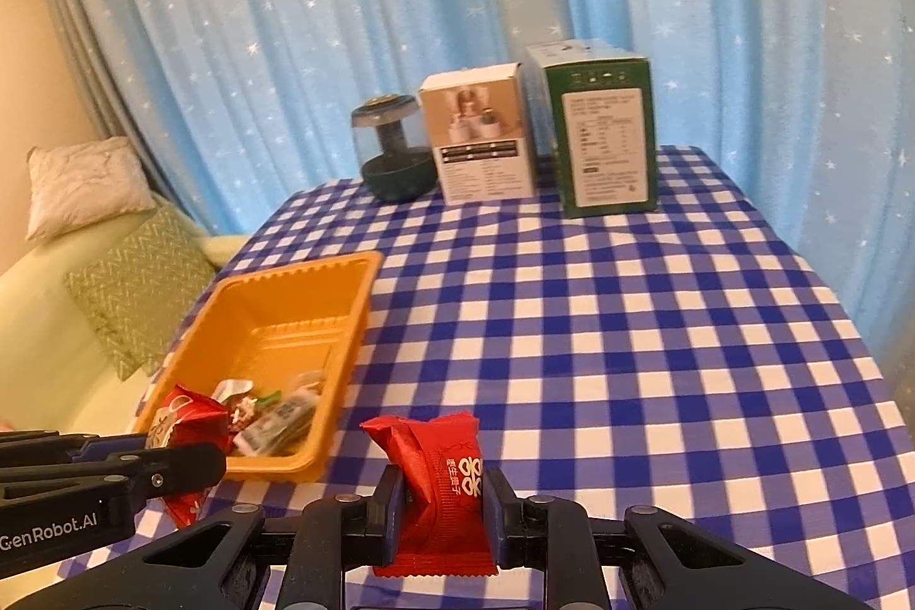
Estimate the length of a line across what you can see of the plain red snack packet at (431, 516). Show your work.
Real size ≈ 4.8 cm
Edge pixels: (424, 421), (436, 576)
Size in the image = √((436 - 424)² + (576 - 421)²) = 155 px
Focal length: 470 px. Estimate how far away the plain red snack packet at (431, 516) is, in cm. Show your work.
Depth = focal length · real size / size in the image = 470 · 4.8 / 155 = 14.6 cm
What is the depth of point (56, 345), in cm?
104.2
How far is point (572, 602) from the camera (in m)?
0.061
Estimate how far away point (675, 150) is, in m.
0.686
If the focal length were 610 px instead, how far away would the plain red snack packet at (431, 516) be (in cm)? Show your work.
Depth = focal length · real size / size in the image = 610 · 4.8 / 155 = 18.9 cm
